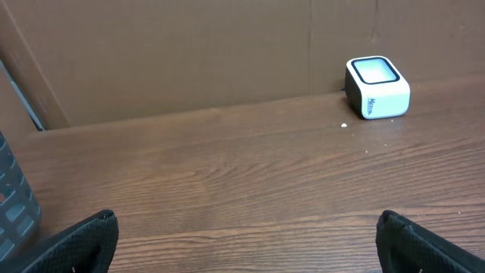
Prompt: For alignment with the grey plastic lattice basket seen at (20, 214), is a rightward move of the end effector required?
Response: No

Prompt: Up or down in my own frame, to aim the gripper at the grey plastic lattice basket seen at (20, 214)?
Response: Down

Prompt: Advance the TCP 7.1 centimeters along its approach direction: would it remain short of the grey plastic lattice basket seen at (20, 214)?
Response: Yes

